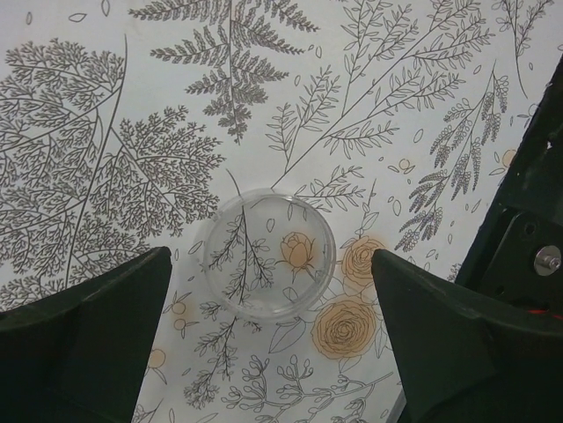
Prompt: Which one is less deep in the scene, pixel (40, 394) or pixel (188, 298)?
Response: pixel (40, 394)

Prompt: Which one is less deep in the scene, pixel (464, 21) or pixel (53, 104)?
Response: pixel (53, 104)

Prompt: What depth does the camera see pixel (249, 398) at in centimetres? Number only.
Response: 19.4

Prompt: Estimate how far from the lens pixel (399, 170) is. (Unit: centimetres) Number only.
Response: 18.4

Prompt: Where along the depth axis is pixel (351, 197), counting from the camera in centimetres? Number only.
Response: 18.2

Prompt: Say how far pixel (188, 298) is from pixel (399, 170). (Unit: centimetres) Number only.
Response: 12.9

